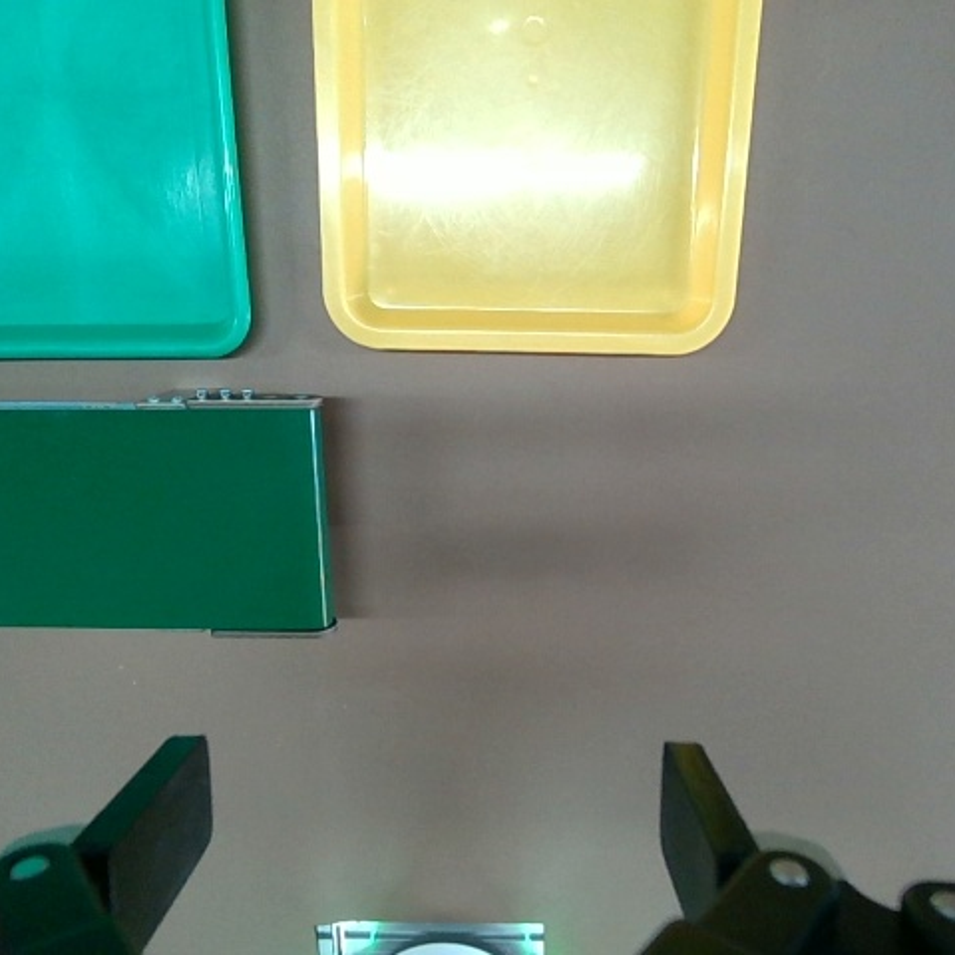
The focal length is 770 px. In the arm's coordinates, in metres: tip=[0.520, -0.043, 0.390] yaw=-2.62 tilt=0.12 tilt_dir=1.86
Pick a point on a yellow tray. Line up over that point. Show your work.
Yellow tray: pixel (540, 180)
Where the gripper would land: (488, 435)
Gap right in the image ≈ 0.034 m
Gap up in the image ≈ 0.170 m
Image right, in the arm's axes = (cos(yaw), sin(yaw)) = (cos(-2.62), sin(-2.62)) = (-0.867, -0.498)
Image up, in the arm's axes = (-sin(yaw), cos(yaw)) = (0.498, -0.867)
Move = gap right * image right + gap up * image up = 0.034 * (-0.867, -0.498) + 0.170 * (0.498, -0.867) = (0.055, -0.164) m
New position = tip + move = (0.520, -0.043) + (0.055, -0.164) = (0.575, -0.207) m
Distance to move = sqrt(0.055^2 + (-0.164)^2) = 0.173 m
Already lined up (within 0.02 m)? 0.173 >= 0.02, so no
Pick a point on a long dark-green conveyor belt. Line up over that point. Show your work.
Long dark-green conveyor belt: pixel (82, 514)
Where the gripper would land: (488, 435)
Gap right in the image ≈ -0.263 m
Gap up in the image ≈ -0.039 m
Image right, in the arm's axes = (cos(yaw), sin(yaw)) = (cos(-2.62), sin(-2.62)) = (-0.867, -0.498)
Image up, in the arm's axes = (-sin(yaw), cos(yaw)) = (0.498, -0.867)
Move = gap right * image right + gap up * image up = -0.263 * (-0.867, -0.498) + (-0.039) * (0.498, -0.867) = (0.209, 0.165) m
New position = tip + move = (0.520, -0.043) + (0.209, 0.165) = (0.729, 0.122) m
Distance to move = sqrt(0.209^2 + 0.165^2) = 0.266 m
Already lined up (within 0.02 m)? 0.266 >= 0.02, so no
